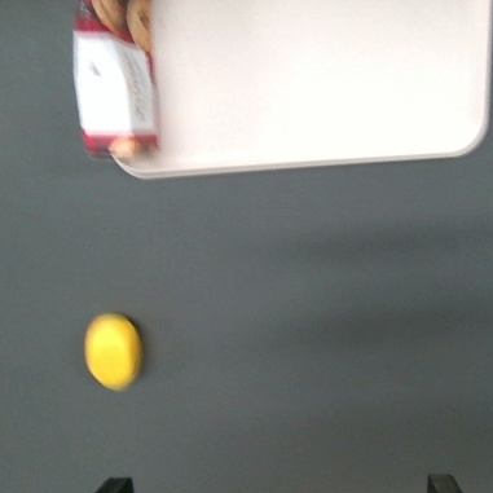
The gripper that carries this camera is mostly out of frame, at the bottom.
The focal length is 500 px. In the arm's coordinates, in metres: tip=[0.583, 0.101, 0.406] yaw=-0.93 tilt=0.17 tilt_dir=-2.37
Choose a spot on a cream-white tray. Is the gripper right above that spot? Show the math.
Cream-white tray: at (325, 76)
Going straight down, the gripper lands at: (291, 243)
Error right in the image ≈ 0.038 m
Error up in the image ≈ 0.163 m
Image right, in the arm's axes = (cos(yaw), sin(yaw)) = (cos(-0.93), sin(-0.93)) = (0.598, -0.802)
Image up, in the arm's axes = (-sin(yaw), cos(yaw)) = (0.802, 0.598)
Move = error right × image right + error up × image up = 0.038 × (0.598, -0.802) + 0.163 × (0.802, 0.598) = (0.153, 0.067) m
New position = tip + move = (0.583, 0.101) + (0.153, 0.067) = (0.736, 0.168) m
Length of the move = √(0.153² + 0.067²) = 0.167 m
Lined up (within 0.02 m)? 0.167 ≥ 0.02, so no
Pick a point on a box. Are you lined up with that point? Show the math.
Box: at (115, 87)
Going straight down, the gripper lands at: (291, 243)
Error right in the image ≈ -0.151 m
Error up in the image ≈ 0.152 m
Image right, in the arm's axes = (cos(yaw), sin(yaw)) = (cos(-0.93), sin(-0.93)) = (0.598, -0.802)
Image up, in the arm's axes = (-sin(yaw), cos(yaw)) = (0.802, 0.598)
Move = error right × image right + error up × image up = -0.151 × (0.598, -0.802) + 0.152 × (0.802, 0.598) = (0.032, 0.212) m
New position = tip + move = (0.583, 0.101) + (0.032, 0.212) = (0.615, 0.313) m
Length of the move = √(0.032² + 0.212²) = 0.214 m
Lined up (within 0.02 m)? 0.214 ≥ 0.02, so no
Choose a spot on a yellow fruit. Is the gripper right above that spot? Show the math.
Yellow fruit: at (113, 352)
Going straight down, the gripper lands at: (291, 243)
Error right in the image ≈ -0.196 m
Error up in the image ≈ -0.111 m
Image right, in the arm's axes = (cos(yaw), sin(yaw)) = (cos(-0.93), sin(-0.93)) = (0.598, -0.802)
Image up, in the arm's axes = (-sin(yaw), cos(yaw)) = (0.802, 0.598)
Move = error right × image right + error up × image up = -0.196 × (0.598, -0.802) + (-0.111) × (0.802, 0.598) = (-0.206, 0.091) m
New position = tip + move = (0.583, 0.101) + (-0.206, 0.091) = (0.377, 0.192) m
Length of the move = √((-0.206)² + 0.091²) = 0.225 m
Lined up (within 0.02 m)? 0.225 ≥ 0.02, so no
